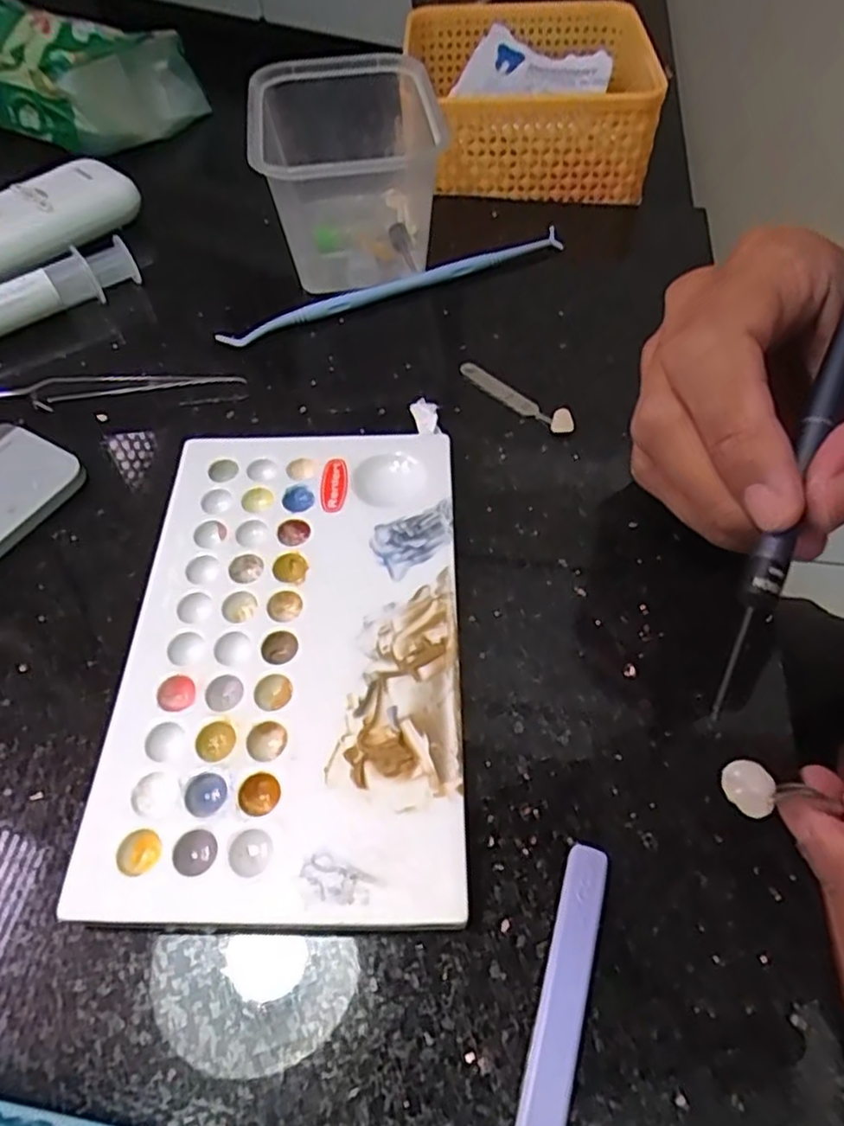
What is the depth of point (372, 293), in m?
0.302
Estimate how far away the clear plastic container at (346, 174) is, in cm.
30.9
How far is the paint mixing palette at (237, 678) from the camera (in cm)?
20.1
